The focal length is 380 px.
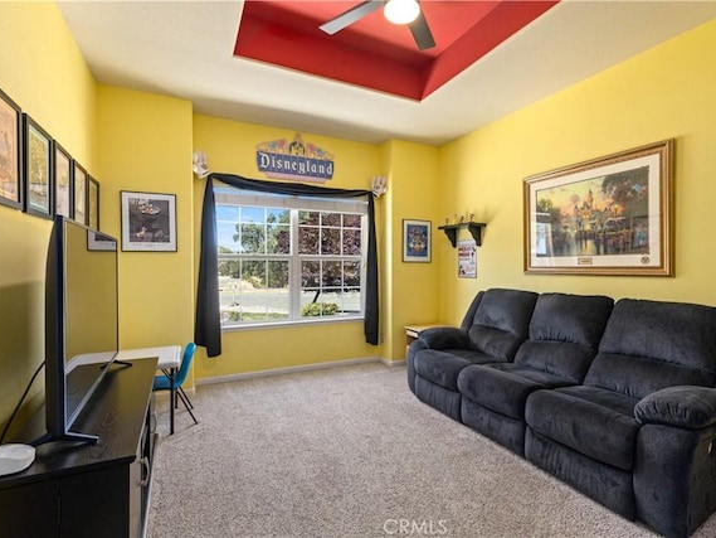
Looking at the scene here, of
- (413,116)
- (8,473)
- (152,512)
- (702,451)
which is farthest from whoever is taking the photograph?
(413,116)

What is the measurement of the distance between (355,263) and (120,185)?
2641 millimetres

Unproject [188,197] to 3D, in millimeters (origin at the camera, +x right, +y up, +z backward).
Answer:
(-1607, 680, -3659)

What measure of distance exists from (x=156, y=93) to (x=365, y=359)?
3.62m

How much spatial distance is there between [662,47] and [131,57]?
3.84 m

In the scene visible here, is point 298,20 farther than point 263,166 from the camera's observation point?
No

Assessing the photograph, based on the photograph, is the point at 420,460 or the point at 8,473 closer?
the point at 8,473

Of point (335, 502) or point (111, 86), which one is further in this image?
point (111, 86)

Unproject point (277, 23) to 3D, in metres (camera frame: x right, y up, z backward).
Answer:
(-0.62, 1.92, -2.98)

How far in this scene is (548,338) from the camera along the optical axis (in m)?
2.98

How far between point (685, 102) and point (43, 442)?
12.8 feet

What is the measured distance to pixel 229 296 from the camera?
4292 millimetres

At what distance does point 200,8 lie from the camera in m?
2.32

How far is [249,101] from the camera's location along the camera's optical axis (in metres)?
3.63

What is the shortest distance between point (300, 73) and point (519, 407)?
2.97 m

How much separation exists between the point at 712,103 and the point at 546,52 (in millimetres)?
1099

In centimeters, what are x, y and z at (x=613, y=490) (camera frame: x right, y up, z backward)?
(129, -112, -185)

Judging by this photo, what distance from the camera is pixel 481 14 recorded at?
279 cm

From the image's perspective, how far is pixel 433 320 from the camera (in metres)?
4.96

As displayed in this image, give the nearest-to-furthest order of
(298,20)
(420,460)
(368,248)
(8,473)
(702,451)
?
(8,473) < (702,451) < (420,460) < (298,20) < (368,248)

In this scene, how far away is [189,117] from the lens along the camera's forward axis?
3650 mm

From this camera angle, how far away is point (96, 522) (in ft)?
4.22

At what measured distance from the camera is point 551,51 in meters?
2.65
